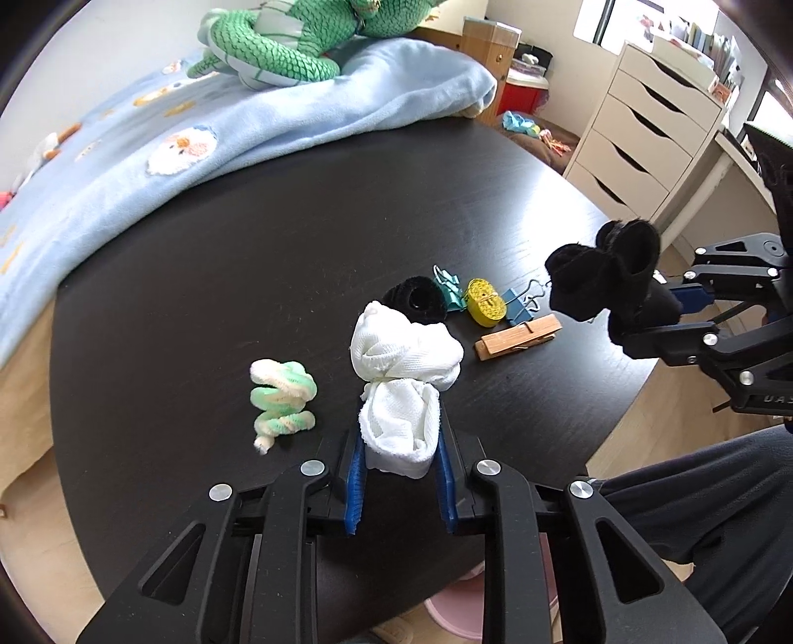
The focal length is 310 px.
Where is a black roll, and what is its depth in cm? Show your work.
Position in the image: (416, 302)
Endpoints: (396, 285), (446, 316)
Apparent size = √((446 − 396)² + (316 − 285)²) = 59 px
True size ≈ 3.4 cm
Distance from the camera = focal length × true size ÷ apparent size = 310 × 3.4 ÷ 59 = 17.9 cm
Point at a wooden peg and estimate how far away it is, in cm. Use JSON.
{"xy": [518, 337], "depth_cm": 17.3}
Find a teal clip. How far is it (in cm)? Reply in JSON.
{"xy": [448, 293], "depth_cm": 18.3}
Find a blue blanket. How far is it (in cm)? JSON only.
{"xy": [198, 144], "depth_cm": 21.8}
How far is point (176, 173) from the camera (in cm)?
21.2
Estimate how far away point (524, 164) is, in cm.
30.1
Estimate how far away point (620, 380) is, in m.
0.180
